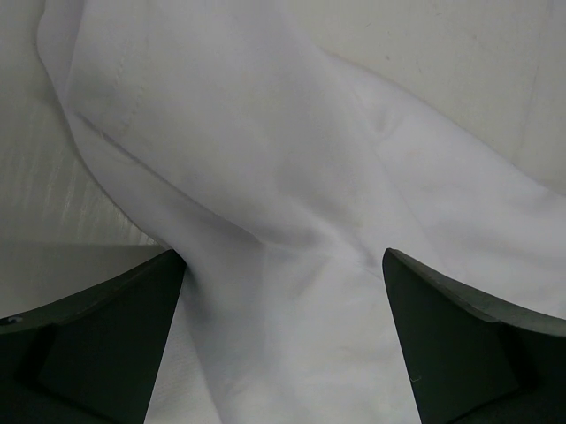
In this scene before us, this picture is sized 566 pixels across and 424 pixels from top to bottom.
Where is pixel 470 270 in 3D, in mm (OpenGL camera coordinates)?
(142, -41, -264)

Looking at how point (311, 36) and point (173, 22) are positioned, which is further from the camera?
point (311, 36)

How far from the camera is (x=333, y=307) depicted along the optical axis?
20.0cm

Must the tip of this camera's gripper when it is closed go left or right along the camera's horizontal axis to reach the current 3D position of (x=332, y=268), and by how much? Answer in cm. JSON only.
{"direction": "right", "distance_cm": 2.8}

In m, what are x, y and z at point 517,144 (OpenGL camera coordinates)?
(0.199, 0.063, -0.293)

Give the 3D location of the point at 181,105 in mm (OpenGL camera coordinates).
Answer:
(-43, 46, -143)

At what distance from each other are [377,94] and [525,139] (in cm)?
18.3

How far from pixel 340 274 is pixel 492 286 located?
161 mm

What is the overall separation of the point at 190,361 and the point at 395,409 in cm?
15.7

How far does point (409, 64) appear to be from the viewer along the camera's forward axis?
21.7 centimetres

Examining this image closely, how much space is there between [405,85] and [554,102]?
20.7 cm

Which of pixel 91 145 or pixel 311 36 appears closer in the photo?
pixel 91 145

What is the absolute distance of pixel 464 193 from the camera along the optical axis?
0.837 feet

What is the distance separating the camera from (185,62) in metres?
0.142

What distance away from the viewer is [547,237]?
31.7cm

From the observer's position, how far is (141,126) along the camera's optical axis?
13.6 cm

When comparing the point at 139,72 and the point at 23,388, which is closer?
the point at 23,388

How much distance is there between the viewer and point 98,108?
12.9 centimetres

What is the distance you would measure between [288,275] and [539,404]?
0.129 metres

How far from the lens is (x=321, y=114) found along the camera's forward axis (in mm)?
180

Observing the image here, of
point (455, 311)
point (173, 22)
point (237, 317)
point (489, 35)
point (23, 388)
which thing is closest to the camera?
point (23, 388)

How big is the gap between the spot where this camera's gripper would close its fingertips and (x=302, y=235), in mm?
35

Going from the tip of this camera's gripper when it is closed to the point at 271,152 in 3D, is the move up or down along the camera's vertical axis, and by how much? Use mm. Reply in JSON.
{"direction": "up", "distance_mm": 48}

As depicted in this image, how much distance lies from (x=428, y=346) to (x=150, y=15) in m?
0.155

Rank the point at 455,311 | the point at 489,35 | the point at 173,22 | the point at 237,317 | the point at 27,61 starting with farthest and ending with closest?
the point at 489,35 > the point at 237,317 > the point at 173,22 > the point at 27,61 > the point at 455,311

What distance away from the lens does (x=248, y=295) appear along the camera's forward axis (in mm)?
170

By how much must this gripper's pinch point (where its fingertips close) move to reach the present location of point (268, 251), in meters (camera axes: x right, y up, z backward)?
(-0.007, 0.000, -0.025)
